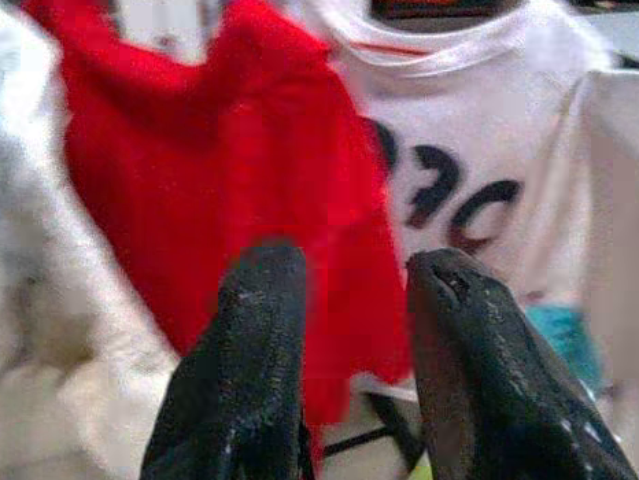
Quick sanity check: pixel [288, 8] more than 0.3 m out from the camera? (yes/no) -> yes
Tell me how far into the scene pixel [501, 338] sits, measured from the camera. -> approx. 0.069 m
Let me know whether pixel [272, 424] is farther from the camera than 0.026 m. (yes/no) -> yes
